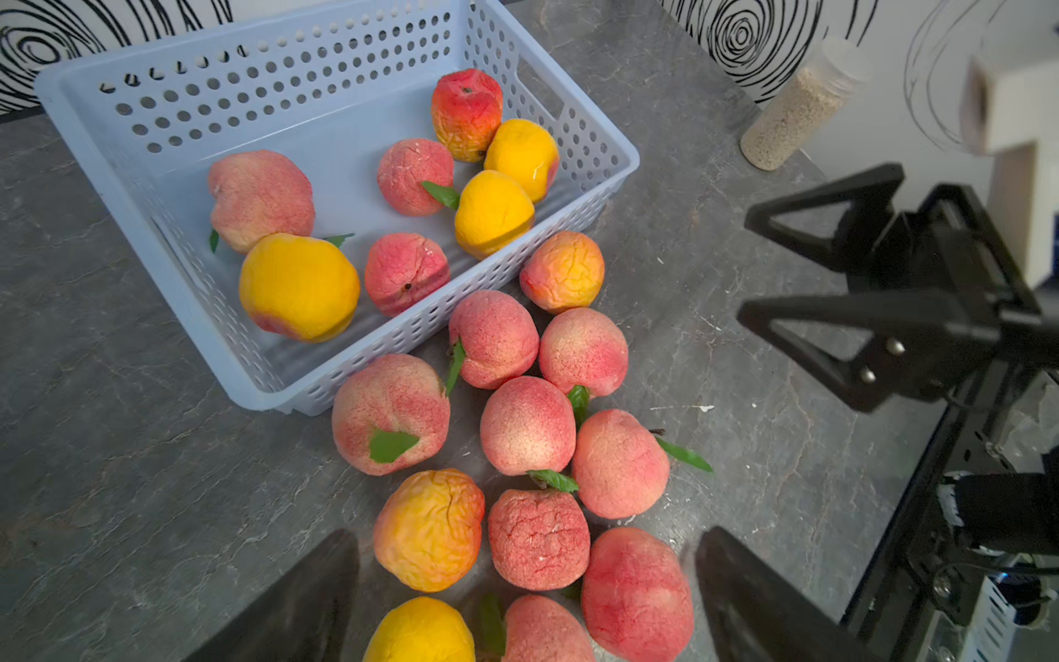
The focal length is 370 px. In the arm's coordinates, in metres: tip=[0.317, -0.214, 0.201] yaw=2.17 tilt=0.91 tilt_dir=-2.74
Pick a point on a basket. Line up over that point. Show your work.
Basket: pixel (310, 84)
Where the gripper would land: (469, 523)
Offset right in the image ≈ -0.161 m
Offset up in the image ≈ 0.335 m
Image right, in the arm's axes = (cos(yaw), sin(yaw)) = (cos(2.17), sin(2.17)) = (-0.564, 0.826)
Image up, in the arm's axes = (-sin(yaw), cos(yaw)) = (-0.826, -0.564)
Move = offset right × image right + offset up × image up = -0.161 × (-0.564, 0.826) + 0.335 × (-0.826, -0.564) = (-0.186, -0.322) m
Goal = tip + move = (0.317, -0.214) + (-0.186, -0.322) = (0.131, -0.536) m
Length of the move = √((-0.186)² + (-0.322)²) = 0.372 m
Already lined up (within 0.02 m)? 0.372 ≥ 0.02, so no
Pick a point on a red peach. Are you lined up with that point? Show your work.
Red peach: pixel (259, 187)
Where the gripper would land: (469, 523)
Offset right in the image ≈ -0.157 m
Offset up in the image ≈ 0.198 m
Image right, in the arm's axes = (cos(yaw), sin(yaw)) = (cos(2.17), sin(2.17)) = (-0.564, 0.826)
Image up, in the arm's axes = (-sin(yaw), cos(yaw)) = (-0.826, -0.564)
Move = offset right × image right + offset up × image up = -0.157 × (-0.564, 0.826) + 0.198 × (-0.826, -0.564) = (-0.075, -0.241) m
Goal = tip + move = (0.317, -0.214) + (-0.075, -0.241) = (0.242, -0.455) m
Length of the move = √((-0.075)² + (-0.241)²) = 0.252 m
Lined up (within 0.02 m)? 0.252 ≥ 0.02, so no
